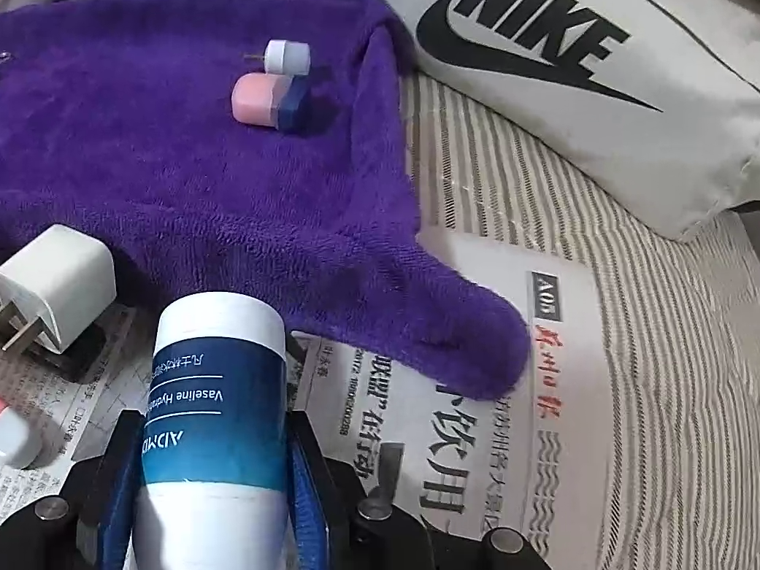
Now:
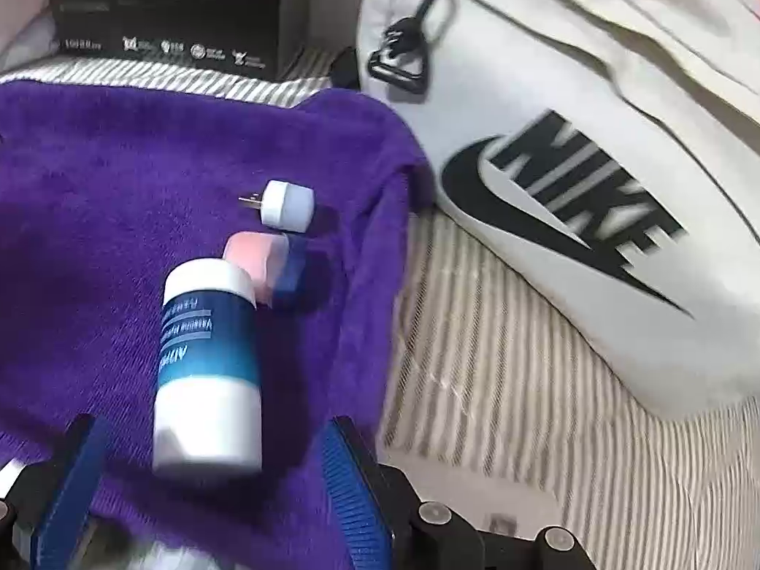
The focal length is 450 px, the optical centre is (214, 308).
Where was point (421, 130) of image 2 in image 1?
[393, 1]
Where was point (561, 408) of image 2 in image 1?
[567, 211]
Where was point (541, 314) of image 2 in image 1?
[529, 145]
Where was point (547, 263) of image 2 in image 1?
[519, 87]
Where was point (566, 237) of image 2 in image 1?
[531, 61]
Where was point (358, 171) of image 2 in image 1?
[345, 33]
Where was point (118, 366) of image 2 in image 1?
[147, 176]
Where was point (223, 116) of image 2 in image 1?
[220, 7]
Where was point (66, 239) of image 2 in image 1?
[86, 104]
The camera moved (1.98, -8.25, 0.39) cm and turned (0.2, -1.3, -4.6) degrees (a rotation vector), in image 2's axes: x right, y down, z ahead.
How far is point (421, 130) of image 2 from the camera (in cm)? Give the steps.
In image 1: (393, 1)
Lens distortion: too large to triangulate
Depth ≈ 19.9 cm
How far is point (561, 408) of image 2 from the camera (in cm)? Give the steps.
In image 1: (567, 211)
Lens distortion: too large to triangulate
Depth ≈ 16.5 cm
